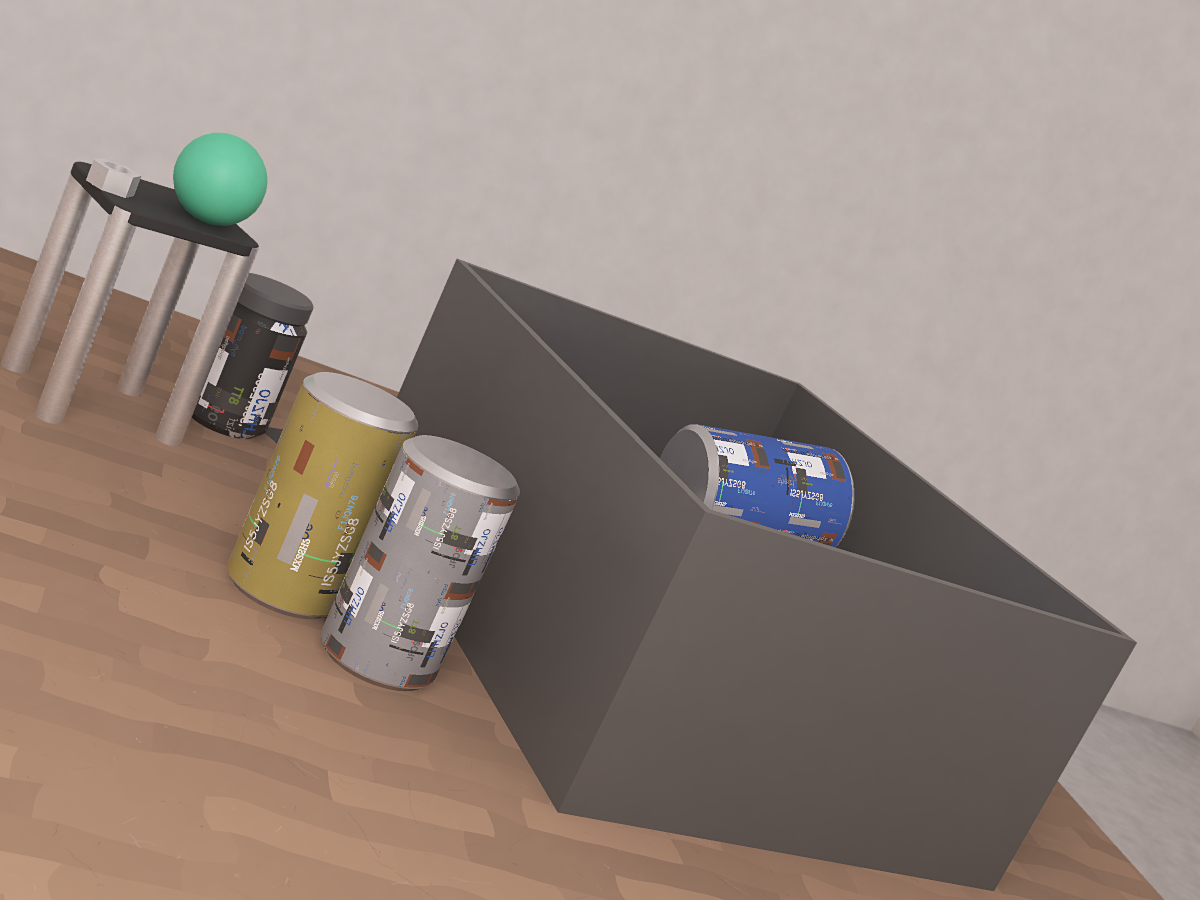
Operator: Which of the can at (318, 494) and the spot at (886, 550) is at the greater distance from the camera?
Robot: spot at (886, 550)
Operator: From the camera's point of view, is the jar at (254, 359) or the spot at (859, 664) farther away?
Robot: jar at (254, 359)
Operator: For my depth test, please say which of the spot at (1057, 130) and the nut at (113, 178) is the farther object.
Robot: spot at (1057, 130)
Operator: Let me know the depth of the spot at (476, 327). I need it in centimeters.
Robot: 103.4
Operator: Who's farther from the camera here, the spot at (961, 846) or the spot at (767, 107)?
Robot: spot at (767, 107)
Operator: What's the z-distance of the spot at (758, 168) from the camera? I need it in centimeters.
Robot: 373.4
